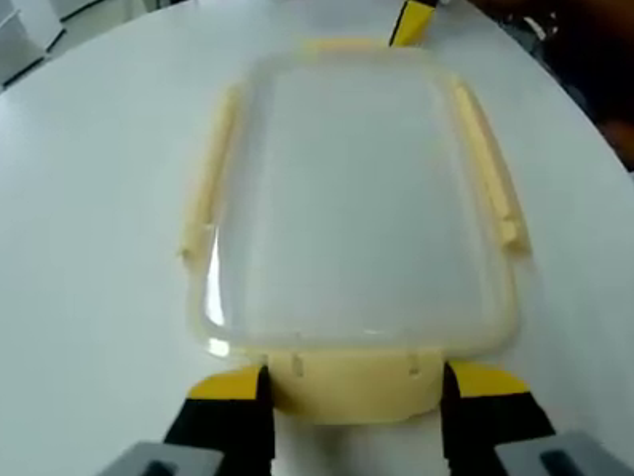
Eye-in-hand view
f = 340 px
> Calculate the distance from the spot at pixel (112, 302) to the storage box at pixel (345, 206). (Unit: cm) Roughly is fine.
13 cm.
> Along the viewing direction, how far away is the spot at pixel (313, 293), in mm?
143 mm.
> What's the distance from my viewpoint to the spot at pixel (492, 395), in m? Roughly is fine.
0.08 m.
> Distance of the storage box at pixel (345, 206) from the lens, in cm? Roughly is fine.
16 cm.
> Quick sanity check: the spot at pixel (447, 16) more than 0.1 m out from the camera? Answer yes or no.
Yes.
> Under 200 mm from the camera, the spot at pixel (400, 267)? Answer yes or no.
Yes.
